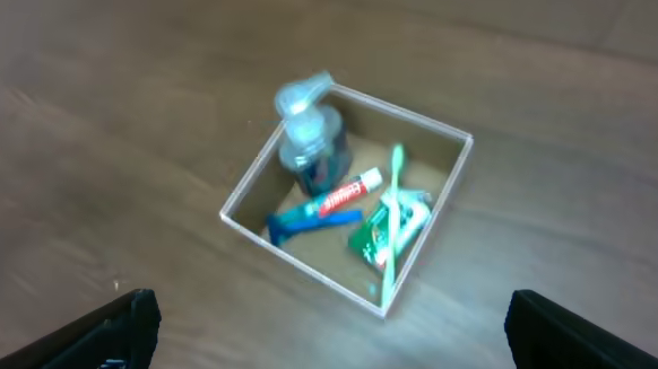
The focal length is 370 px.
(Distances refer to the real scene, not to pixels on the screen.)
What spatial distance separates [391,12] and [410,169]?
0.914 ft

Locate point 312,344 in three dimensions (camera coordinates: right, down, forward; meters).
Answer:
(-0.018, 0.175, 0.402)

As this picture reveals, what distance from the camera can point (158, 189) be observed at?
0.525m

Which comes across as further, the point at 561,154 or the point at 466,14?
the point at 466,14

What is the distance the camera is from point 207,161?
1.730ft

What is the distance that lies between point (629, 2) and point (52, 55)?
978 millimetres

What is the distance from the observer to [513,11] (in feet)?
1.736

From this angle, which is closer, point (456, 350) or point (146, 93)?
point (456, 350)

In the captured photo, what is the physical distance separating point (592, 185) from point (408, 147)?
0.210 metres

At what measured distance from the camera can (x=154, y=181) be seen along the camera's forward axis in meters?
0.532

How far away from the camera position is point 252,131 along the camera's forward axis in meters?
0.534

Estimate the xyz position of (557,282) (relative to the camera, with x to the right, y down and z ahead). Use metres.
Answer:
(0.237, 0.102, 0.380)

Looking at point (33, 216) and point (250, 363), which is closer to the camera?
point (250, 363)

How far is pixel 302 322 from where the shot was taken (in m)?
0.414

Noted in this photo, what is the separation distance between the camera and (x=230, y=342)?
0.420 metres

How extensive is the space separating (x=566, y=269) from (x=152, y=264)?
1.607ft

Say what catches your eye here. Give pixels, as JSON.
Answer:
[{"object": "container", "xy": [306, 271]}]

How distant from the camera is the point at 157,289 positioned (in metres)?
0.463
